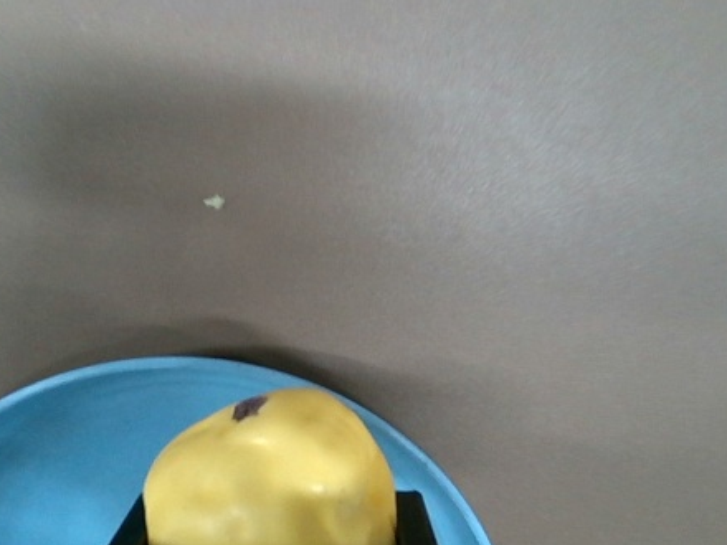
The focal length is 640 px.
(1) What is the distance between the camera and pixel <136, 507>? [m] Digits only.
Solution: 0.143
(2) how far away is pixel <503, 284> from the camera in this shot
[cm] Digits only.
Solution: 19.5
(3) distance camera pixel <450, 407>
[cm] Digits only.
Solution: 20.1
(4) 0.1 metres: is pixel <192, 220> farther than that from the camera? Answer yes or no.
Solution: Yes.
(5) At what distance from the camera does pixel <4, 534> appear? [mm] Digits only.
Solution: 190
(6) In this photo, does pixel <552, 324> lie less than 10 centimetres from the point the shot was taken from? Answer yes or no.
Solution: No.
